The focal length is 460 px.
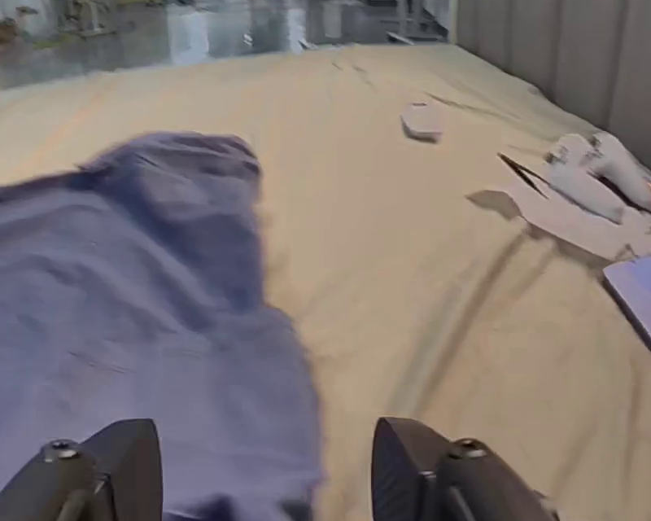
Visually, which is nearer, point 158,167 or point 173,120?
point 158,167

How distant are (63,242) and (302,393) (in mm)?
303

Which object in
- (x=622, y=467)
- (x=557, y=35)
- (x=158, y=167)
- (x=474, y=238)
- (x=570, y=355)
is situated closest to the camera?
(x=622, y=467)

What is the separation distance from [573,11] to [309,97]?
0.47m

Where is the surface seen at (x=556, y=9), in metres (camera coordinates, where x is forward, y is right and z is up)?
(0.646, 0.402, 0.409)

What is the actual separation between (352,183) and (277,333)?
0.25 m

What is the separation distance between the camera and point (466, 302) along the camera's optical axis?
0.34 meters

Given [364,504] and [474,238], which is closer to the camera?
[364,504]

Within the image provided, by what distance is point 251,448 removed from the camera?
0.23 meters

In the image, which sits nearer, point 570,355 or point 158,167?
point 570,355

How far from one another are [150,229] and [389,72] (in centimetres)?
63.9

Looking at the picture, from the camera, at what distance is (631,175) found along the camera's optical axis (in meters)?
0.47

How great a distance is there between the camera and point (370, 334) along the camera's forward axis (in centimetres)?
32.4

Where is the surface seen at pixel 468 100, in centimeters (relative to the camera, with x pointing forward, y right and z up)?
(71.8, 24.2, 26.0)

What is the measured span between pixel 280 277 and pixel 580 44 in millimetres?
614

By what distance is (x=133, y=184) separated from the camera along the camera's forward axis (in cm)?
45.7

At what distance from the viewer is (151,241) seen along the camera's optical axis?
40.9 centimetres

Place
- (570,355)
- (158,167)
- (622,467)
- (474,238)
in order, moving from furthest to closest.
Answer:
1. (158,167)
2. (474,238)
3. (570,355)
4. (622,467)

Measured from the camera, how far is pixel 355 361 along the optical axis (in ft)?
1.00

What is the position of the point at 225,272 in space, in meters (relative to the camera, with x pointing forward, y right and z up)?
(0.355, -0.078, -0.010)

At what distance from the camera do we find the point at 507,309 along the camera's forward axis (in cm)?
34.2

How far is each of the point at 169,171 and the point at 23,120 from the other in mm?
531

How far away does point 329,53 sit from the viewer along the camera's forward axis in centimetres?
104.8
